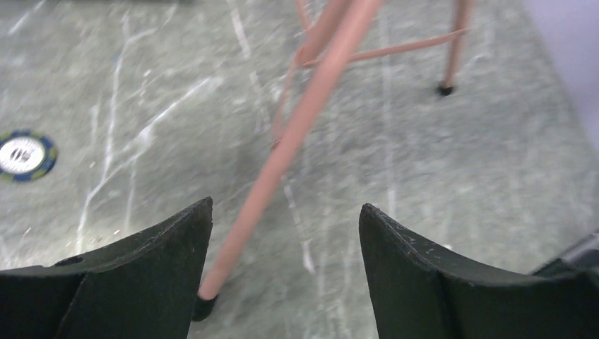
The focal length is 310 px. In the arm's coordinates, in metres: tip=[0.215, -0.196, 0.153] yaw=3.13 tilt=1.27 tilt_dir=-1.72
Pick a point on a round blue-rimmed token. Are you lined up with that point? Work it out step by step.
Round blue-rimmed token: pixel (25, 154)
Spot straight below the gripper: (256, 224)
Offset right in the image ≈ -0.157 m
Offset up in the image ≈ 0.053 m
Image right, in the arm's axes = (cos(yaw), sin(yaw)) = (cos(3.13), sin(3.13)) = (-1.000, 0.012)
Image up, in the arm's axes = (-sin(yaw), cos(yaw)) = (-0.012, -1.000)
Move = offset right · image right + offset up · image up = -0.157 · (-1.000, 0.012) + 0.053 · (-0.012, -1.000) = (0.156, -0.055) m
New position = tip + move = (0.215, -0.196) + (0.156, -0.055) = (0.371, -0.251) m
Distance to move = √(0.156² + (-0.055)²) = 0.165 m
Lined up (within 0.02 m)? 0.165 ≥ 0.02, so no
